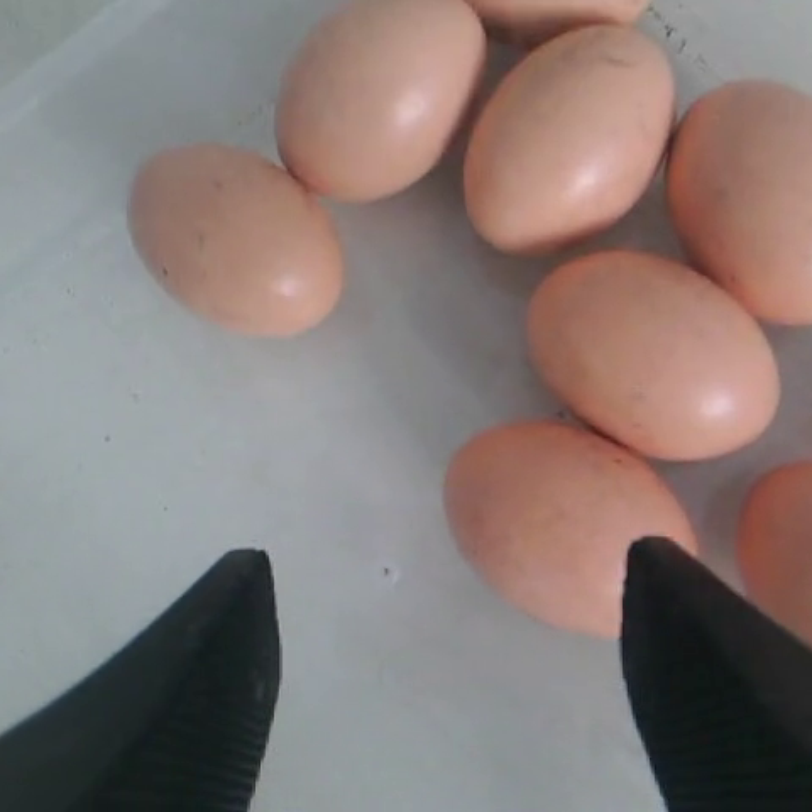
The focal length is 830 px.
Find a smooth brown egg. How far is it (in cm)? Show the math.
Location: (640, 345)
Edges: (548, 278), (760, 432)
Span in the image = √((760 − 548)² + (432 − 278)²) = 262 px
Physical span ≈ 5.7 cm
Distance from the camera = focal length × physical span / span in the image = 830 × 5.7 / 262 = 18.1 cm
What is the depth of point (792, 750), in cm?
6.8
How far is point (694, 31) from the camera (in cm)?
23.2
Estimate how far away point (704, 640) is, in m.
0.087
